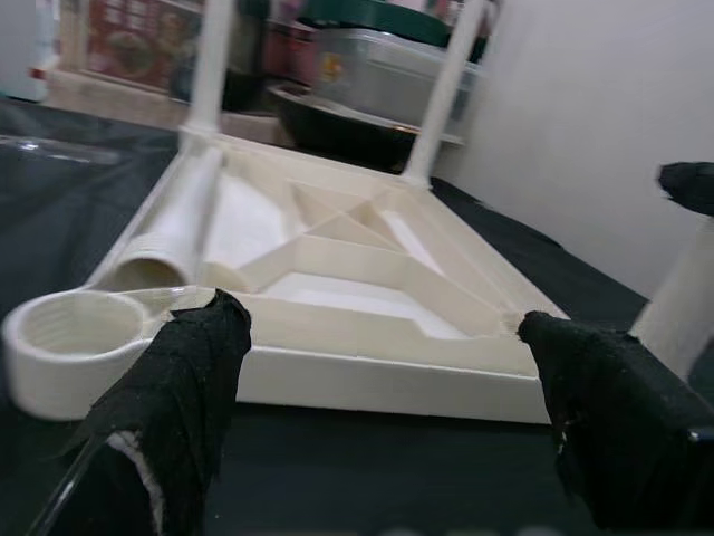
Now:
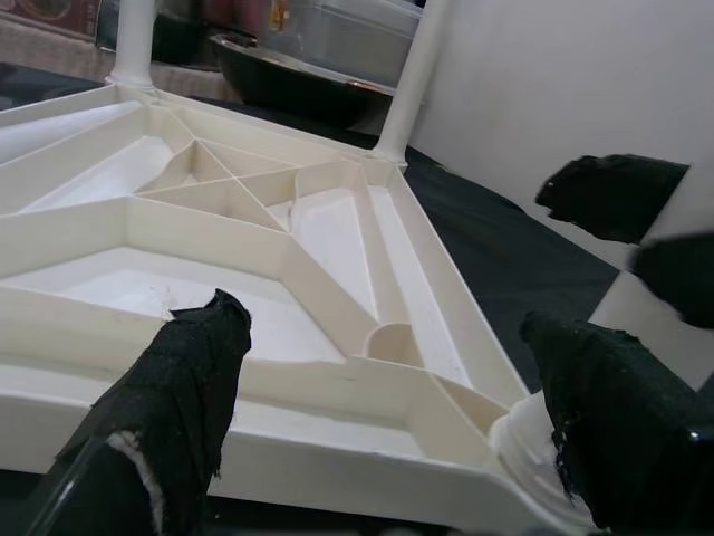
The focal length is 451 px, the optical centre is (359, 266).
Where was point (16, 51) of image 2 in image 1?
[103, 105]
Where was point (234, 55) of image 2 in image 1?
[292, 104]
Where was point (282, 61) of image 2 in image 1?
[334, 109]
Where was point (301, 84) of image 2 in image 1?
[351, 129]
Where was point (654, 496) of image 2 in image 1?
on the gripper
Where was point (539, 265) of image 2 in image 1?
[575, 293]
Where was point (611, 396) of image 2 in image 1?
on the gripper
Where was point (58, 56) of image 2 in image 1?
[137, 107]
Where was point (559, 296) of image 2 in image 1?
[595, 321]
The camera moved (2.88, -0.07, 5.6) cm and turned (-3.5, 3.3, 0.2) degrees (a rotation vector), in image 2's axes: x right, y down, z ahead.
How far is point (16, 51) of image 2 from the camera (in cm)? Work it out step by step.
In image 1: (103, 105)
Lens distortion: small
With the camera's turn undone = (103, 105) rotated by (3.5, -3.3, -0.2) degrees = (60, 68)
Shift in x = 60 - 16 = 44 px
Pixels from centre = 60 - 359 = -299 px
Depth = (focal length * move right - pixels from centre * move ahead) / shift = (451 * 2.88 - (-299) * 5.6) / 44 = (1298.88 - (-1674.4)) / 44 = 2973.28 / 44 = 67.6 cm
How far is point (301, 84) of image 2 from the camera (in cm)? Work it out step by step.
In image 1: (351, 129)
Lens distortion: small
With the camera's turn undone = (351, 129) rotated by (3.5, -3.3, -0.2) degrees = (324, 98)
Shift in x = 324 - 301 = 23 px
Pixels from centre = 324 - 359 = -35 px
Depth = (focal length * move right - pixels from centre * move ahead) / shift = (451 * 2.88 - (-35) * 5.6) / 23 = (1298.88 - (-196)) / 23 = 1494.88 / 23 = 65.0 cm
